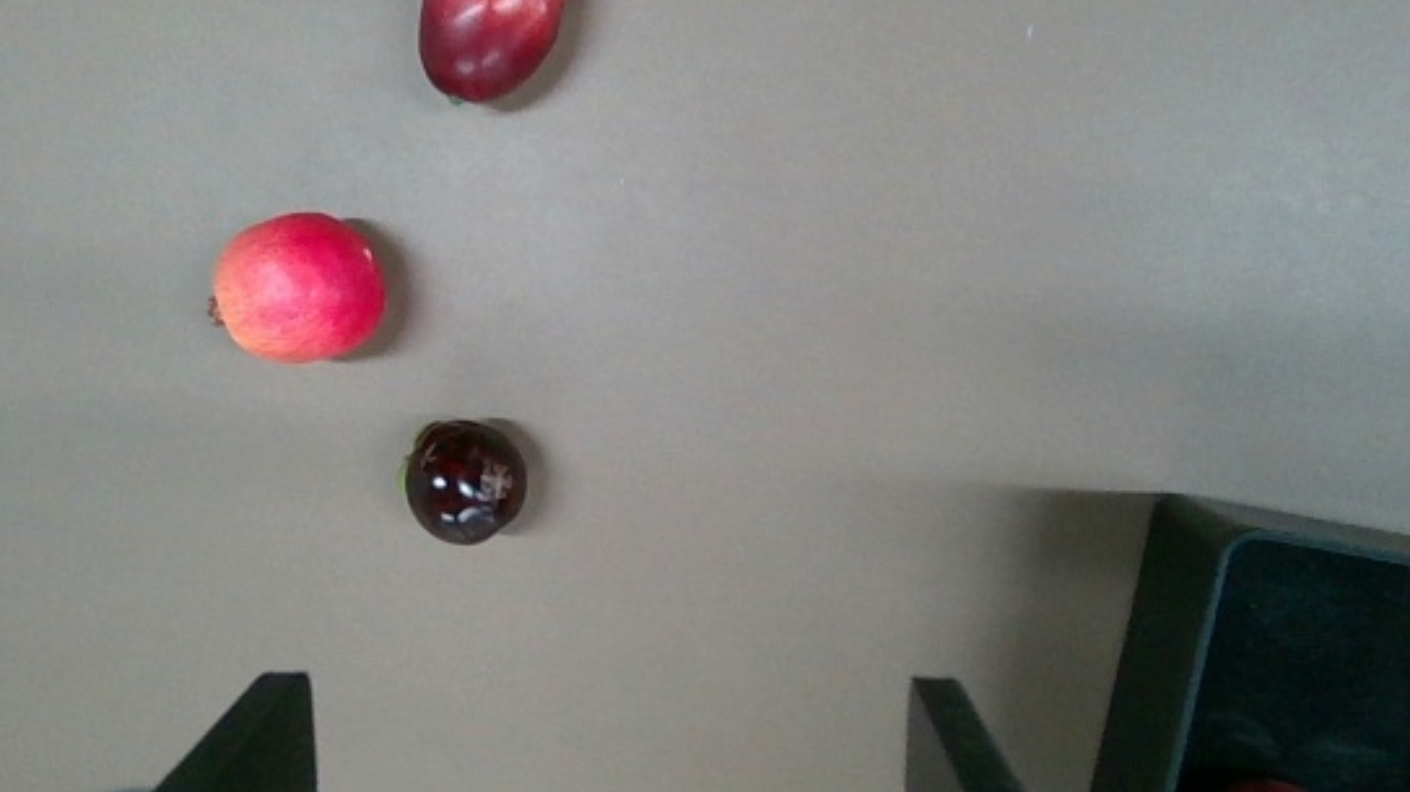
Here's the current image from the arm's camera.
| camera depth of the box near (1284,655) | 487mm |
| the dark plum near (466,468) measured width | 58mm |
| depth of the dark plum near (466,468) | 490mm |
